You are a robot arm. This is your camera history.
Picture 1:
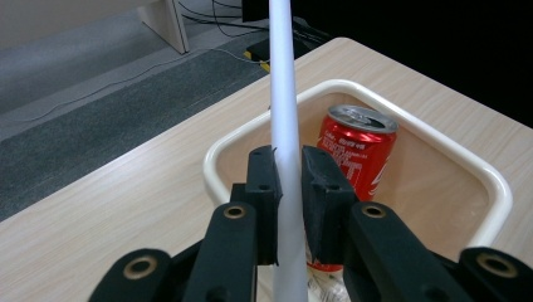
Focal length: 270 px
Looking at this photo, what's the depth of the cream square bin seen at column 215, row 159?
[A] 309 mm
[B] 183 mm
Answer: B
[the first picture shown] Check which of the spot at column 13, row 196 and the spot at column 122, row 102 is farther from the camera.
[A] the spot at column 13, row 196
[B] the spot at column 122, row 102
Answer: B
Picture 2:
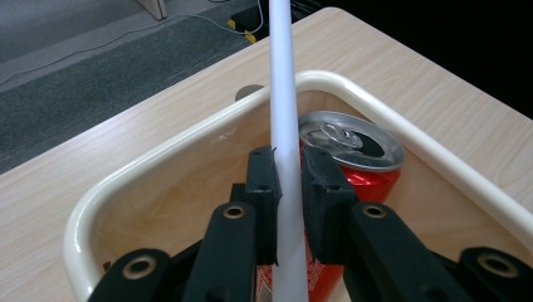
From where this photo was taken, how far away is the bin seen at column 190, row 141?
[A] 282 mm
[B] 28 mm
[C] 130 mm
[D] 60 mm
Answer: C
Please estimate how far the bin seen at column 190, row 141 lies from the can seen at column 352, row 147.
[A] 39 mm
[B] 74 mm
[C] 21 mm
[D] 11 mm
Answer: B
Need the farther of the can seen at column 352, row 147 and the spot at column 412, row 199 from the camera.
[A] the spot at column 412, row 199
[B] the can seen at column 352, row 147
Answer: A
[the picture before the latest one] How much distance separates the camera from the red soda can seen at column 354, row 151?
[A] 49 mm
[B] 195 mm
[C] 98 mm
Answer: B
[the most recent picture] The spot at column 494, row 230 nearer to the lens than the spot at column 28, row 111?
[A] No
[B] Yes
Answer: B
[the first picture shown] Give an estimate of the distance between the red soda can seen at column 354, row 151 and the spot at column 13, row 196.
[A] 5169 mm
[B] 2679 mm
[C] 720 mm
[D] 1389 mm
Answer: D
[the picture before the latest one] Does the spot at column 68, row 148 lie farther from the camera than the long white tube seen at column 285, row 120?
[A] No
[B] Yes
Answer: B
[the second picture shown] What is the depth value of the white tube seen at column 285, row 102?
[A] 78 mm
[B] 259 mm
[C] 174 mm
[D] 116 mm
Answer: D
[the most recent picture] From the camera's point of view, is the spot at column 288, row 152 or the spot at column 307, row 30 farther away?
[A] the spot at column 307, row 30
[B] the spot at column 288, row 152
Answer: A
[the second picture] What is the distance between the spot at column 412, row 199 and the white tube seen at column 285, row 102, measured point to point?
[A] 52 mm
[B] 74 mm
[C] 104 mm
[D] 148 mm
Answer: C
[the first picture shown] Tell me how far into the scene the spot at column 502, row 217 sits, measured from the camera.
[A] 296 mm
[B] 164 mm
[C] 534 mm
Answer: B
